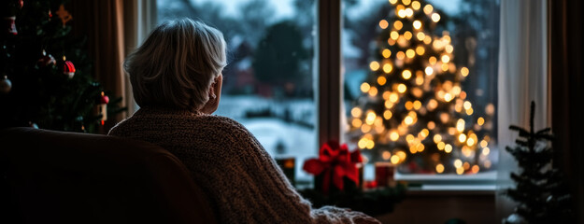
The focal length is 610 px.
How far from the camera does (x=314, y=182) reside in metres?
3.40

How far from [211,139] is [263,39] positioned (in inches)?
90.7

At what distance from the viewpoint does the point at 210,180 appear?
141 cm

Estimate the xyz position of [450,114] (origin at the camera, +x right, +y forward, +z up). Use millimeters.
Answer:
(948, 3617, -14)

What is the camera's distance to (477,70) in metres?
3.67

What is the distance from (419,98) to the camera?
11.7 feet

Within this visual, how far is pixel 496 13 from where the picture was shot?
12.0 ft

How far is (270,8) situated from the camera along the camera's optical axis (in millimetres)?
3660

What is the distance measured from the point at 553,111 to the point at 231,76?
1881 mm

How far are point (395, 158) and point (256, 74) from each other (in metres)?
0.99

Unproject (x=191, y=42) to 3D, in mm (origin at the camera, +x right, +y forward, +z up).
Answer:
(-246, 1475, 169)

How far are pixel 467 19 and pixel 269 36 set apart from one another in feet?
3.94

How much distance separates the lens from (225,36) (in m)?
3.62

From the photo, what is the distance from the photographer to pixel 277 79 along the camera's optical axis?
371 cm

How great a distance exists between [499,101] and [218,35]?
239 centimetres

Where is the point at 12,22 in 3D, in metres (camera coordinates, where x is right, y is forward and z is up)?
(-1.02, 2.21, 0.33)

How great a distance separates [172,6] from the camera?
3.62 m

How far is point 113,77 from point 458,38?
2.02m
